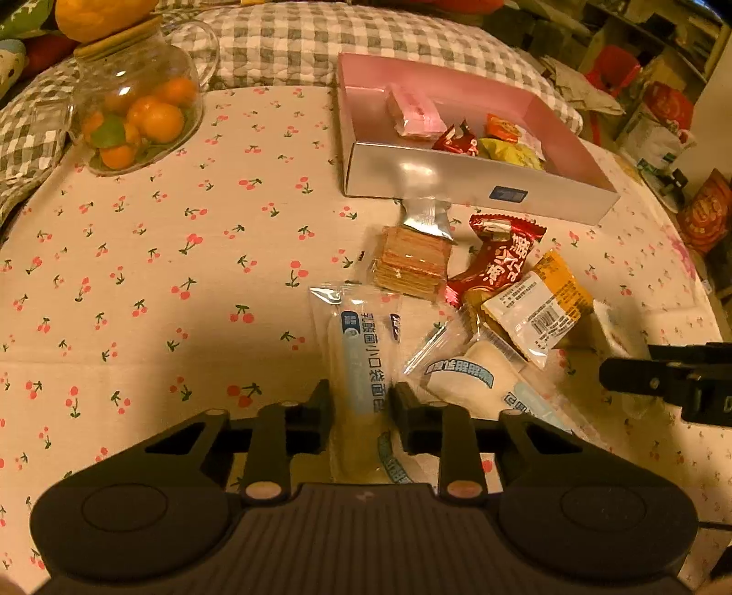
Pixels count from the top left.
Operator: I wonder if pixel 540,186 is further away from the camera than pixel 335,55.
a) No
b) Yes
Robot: a
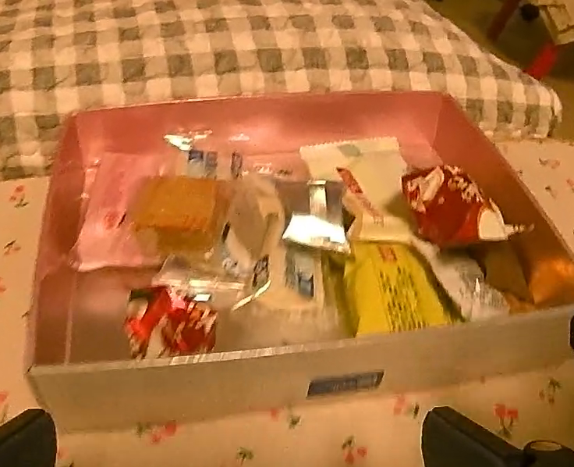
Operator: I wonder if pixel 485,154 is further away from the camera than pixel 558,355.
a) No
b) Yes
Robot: b
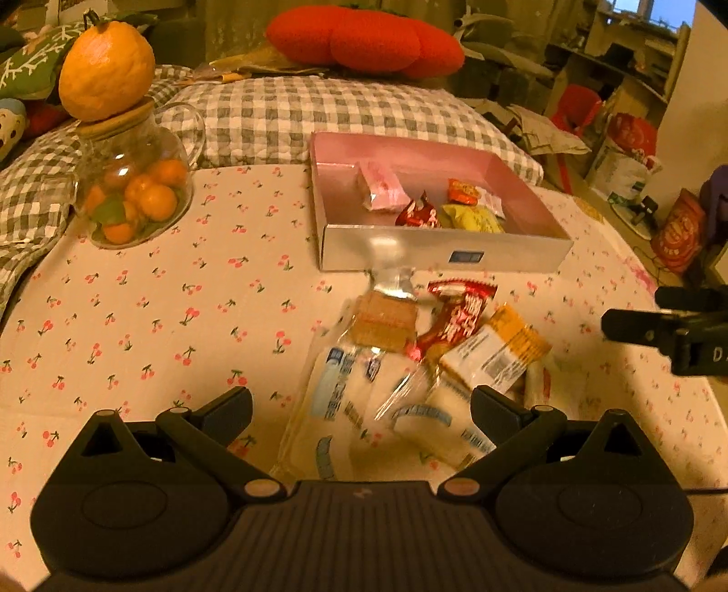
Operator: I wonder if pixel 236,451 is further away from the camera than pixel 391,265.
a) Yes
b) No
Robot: b
